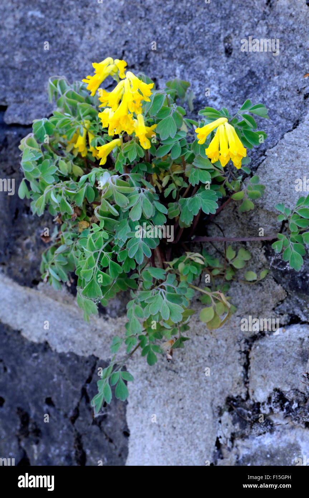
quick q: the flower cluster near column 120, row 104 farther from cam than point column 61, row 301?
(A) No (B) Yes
(A) No
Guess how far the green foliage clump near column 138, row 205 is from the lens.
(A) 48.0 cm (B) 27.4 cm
(B) 27.4 cm
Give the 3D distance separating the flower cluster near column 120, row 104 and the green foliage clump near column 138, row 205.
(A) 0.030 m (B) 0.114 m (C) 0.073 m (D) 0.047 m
(D) 0.047 m
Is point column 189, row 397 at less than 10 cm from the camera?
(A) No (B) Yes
(A) No
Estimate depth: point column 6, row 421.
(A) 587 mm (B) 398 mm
(B) 398 mm
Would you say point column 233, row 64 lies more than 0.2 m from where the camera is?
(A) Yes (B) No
(A) Yes
